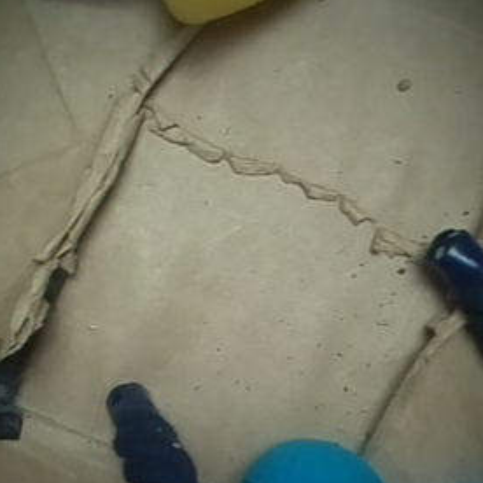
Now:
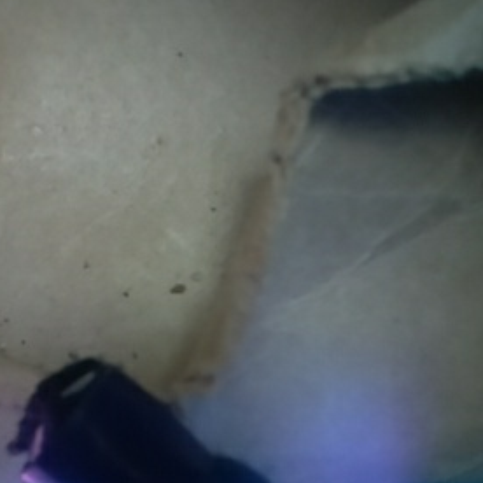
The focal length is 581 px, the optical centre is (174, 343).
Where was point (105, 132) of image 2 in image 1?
[441, 153]
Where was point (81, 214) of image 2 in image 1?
[431, 183]
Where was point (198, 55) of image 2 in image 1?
[478, 124]
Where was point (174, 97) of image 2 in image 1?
[468, 140]
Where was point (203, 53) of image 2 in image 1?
[480, 123]
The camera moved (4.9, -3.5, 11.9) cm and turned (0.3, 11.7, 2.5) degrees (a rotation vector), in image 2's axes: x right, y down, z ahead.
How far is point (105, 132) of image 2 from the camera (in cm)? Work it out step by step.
Match in image 1: (441, 153)
Lens distortion: too large to triangulate
Depth by eye: about 6.4 cm
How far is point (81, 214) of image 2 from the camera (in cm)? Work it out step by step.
Match in image 1: (431, 183)
Lens distortion: small
Corrected for the turn = (431, 183) rotated by (-0.3, -11.7, -2.5) degrees = (292, 188)
Shift in x = 292 - 81 = 211 px
Pixels from centre = 292 - 174 = 118 px
Depth = (focal length * move right - pixels from centre * move ahead) / shift = (581 * 4.9 - 118 * 11.9) / 211 = (2846.9 - 1404.2) / 211 = 1442.7 / 211 = 6.8 cm
